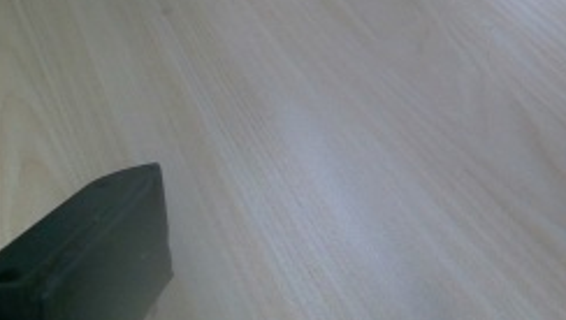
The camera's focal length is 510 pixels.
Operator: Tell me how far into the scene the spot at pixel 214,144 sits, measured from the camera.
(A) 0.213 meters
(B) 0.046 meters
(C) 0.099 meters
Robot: (A)
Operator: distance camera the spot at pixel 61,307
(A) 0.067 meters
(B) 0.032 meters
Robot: (A)
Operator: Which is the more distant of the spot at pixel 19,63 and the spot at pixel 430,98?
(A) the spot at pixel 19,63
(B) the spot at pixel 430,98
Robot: (A)
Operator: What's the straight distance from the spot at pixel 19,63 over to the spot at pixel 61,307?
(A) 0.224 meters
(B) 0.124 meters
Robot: (A)
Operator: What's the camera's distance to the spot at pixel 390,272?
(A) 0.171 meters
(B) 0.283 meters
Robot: (A)
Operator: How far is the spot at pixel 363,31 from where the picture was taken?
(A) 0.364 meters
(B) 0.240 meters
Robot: (B)
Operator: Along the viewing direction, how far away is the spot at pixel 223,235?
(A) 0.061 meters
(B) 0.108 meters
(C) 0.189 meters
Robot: (C)
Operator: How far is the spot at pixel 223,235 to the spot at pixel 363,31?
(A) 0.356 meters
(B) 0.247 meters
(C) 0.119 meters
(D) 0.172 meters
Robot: (C)
